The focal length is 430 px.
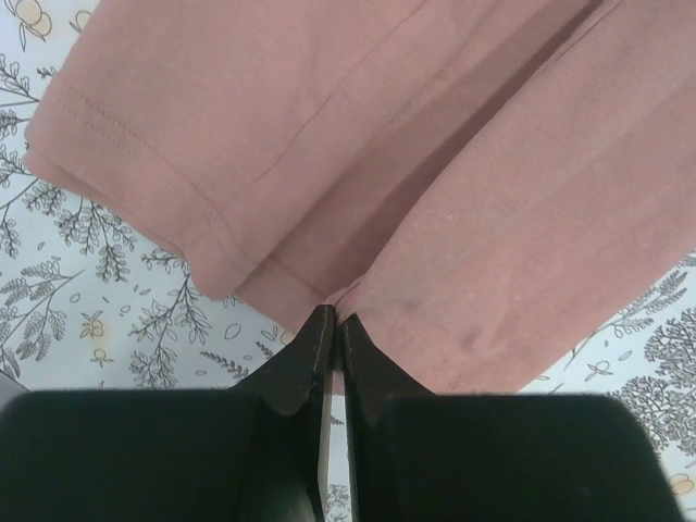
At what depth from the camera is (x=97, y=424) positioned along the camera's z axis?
0.104 feet

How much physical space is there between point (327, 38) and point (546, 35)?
3.06 inches

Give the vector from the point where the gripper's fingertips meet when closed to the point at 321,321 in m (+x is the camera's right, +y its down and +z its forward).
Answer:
(-0.004, -0.002, -0.024)

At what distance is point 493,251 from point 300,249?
79 mm

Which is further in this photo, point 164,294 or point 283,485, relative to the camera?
point 164,294

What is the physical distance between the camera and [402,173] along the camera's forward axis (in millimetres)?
169

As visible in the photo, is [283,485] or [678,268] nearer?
[283,485]

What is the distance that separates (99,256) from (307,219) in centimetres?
9.5

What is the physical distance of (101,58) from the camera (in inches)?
6.15

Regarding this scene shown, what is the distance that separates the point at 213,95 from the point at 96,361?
14.1cm

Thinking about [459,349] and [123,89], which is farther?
[459,349]

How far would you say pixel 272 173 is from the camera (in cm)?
17.1

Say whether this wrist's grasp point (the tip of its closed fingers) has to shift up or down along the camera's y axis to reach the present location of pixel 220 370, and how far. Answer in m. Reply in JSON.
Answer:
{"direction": "down", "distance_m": 0.033}

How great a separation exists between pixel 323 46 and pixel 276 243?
0.254ft

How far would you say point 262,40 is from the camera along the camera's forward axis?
0.154 meters

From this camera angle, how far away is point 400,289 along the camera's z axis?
173 mm

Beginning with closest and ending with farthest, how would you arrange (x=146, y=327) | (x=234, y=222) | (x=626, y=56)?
(x=626, y=56) → (x=234, y=222) → (x=146, y=327)

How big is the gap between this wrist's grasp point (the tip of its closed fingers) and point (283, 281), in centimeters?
4.6

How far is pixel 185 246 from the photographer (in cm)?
18.2

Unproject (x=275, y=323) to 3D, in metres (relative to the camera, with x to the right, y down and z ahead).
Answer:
(-0.029, 0.027, 0.196)

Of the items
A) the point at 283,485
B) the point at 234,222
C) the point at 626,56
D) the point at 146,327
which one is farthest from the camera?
the point at 146,327

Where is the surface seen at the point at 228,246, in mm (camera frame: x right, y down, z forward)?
(-46, -8, 179)

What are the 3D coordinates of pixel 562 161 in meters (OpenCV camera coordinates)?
(0.081, -0.038, 0.154)

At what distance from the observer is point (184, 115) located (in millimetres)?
164

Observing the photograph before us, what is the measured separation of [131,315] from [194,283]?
0.124 feet

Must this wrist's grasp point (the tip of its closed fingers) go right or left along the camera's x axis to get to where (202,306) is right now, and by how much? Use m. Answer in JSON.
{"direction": "left", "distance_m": 0.061}

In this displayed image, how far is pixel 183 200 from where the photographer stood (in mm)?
173
